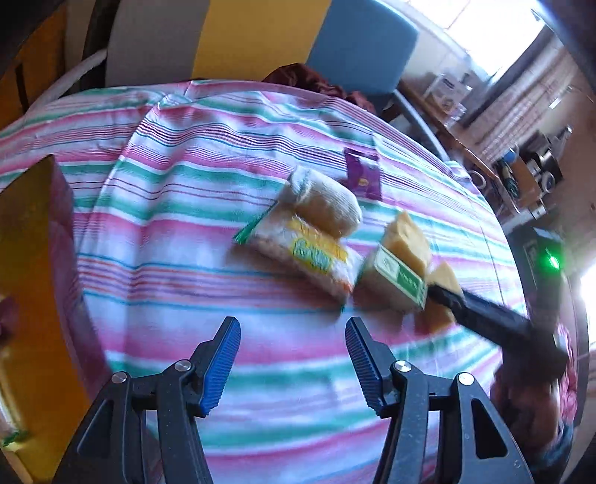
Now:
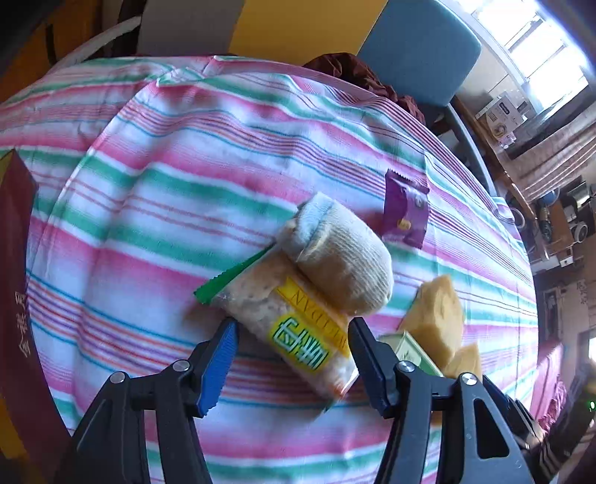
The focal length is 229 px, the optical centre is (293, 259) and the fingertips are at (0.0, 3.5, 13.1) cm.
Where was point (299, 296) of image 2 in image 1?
[302, 227]
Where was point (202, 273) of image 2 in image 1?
[234, 225]
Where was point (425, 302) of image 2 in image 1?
[391, 231]
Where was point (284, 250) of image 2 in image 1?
[285, 200]
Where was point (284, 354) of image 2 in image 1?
[302, 263]
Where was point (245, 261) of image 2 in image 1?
[261, 215]
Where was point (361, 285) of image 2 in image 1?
[339, 213]
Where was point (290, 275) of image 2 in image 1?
[293, 215]
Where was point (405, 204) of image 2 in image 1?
[361, 169]
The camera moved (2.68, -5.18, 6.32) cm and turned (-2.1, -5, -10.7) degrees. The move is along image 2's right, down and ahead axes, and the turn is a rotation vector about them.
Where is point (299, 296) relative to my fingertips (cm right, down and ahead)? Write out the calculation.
In image 1: (302, 227)
Lens distortion: small
Without the rotation = (302, 227) rotated by (2.1, 5, 10.7) degrees = (329, 222)
Parallax in y = 222 - 296 = -74 px
Pixels from centre = 222 - 259 = -37 px
Depth = (focal length * move down - pixels from centre * move ahead) / parallax = (229 * (-5.18) - (-37) * 6.32) / (-74) = (-1186.22 - (-233.84)) / (-74) = -952.38 / (-74) = 12.9 cm
Right of the camera = (x - centre x) * depth / focal length = (299 - 293) * 12.9 / 229 = 0.3 cm
Down from the camera = (y - centre y) * depth / focal length = (296 - 259) * 12.9 / 229 = 2.1 cm
From the fingertips = (right, down, depth) - fingertips = (0.3, 2.1, 12.9) - (0.0, 3.5, 13.1) = (0.3, -1.4, -0.2) cm
Between the fingers? maybe
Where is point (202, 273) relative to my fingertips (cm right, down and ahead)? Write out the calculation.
In image 1: (234, 225)
Lens distortion: small
Without the rotation = (234, 225) rotated by (2.1, 5, 10.7) degrees = (262, 209)
Parallax in y = 209 - 273 = -64 px
Pixels from centre = 209 - 259 = -50 px
Depth = (focal length * move down - pixels from centre * move ahead) / parallax = (229 * (-5.18) - (-50) * 6.32) / (-64) = (-1186.22 - (-316)) / (-64) = -870.22 / (-64) = 13.6 cm
Right of the camera ≈ -5.7 cm
Down from the camera ≈ 0.9 cm
From the fingertips = (right, down, depth) - fingertips = (-5.7, 0.9, 13.6) - (0.0, 3.5, 13.1) = (-5.7, -2.6, 0.5) cm
Between the fingers? no
